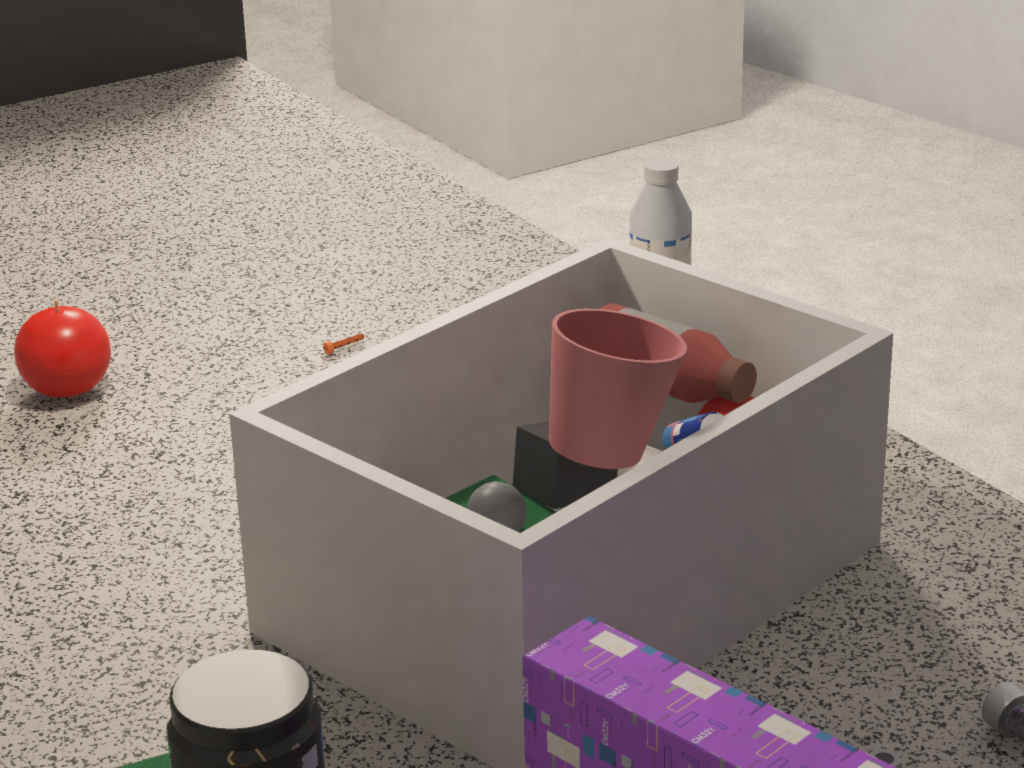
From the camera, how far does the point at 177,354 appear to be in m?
1.858

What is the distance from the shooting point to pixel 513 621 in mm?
1259

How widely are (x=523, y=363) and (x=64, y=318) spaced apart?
1.376 feet

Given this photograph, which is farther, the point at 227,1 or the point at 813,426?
the point at 227,1

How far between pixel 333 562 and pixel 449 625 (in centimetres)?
10.4

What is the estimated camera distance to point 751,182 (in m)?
4.142

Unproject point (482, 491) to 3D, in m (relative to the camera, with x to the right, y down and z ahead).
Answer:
(-0.019, 0.071, 1.407)

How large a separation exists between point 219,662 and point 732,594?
1.271 ft

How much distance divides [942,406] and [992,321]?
33.1 centimetres

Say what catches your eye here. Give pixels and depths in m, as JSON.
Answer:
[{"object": "bolt", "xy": [341, 343], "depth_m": 1.854}, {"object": "ball", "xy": [499, 504], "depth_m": 1.398}]

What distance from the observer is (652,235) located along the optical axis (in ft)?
6.011

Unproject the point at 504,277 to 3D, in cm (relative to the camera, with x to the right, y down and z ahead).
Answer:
(-0.7, -10.0, 198.9)

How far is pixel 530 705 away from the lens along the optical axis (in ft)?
3.726

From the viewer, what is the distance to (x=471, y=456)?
156.9cm

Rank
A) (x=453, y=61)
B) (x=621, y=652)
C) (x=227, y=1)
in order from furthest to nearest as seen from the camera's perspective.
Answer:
(x=453, y=61) > (x=227, y=1) > (x=621, y=652)

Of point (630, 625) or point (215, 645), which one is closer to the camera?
point (630, 625)

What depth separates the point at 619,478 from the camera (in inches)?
51.24

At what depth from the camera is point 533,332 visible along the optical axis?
5.183ft
